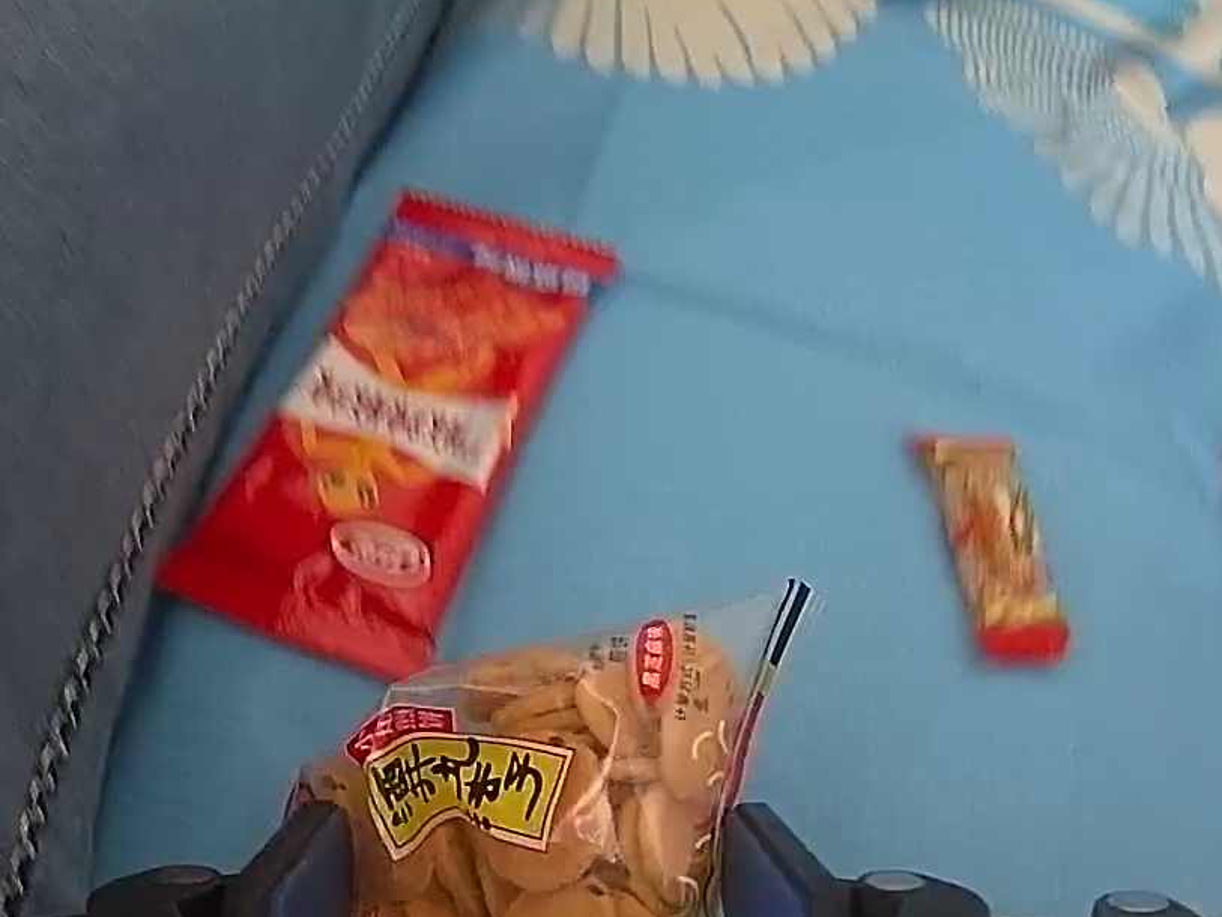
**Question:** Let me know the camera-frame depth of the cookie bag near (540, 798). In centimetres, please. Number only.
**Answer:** 13.5

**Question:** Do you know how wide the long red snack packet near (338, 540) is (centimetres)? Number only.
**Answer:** 5.6

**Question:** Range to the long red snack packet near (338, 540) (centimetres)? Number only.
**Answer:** 24.1

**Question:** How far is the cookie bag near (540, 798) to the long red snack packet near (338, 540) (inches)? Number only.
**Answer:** 4.7

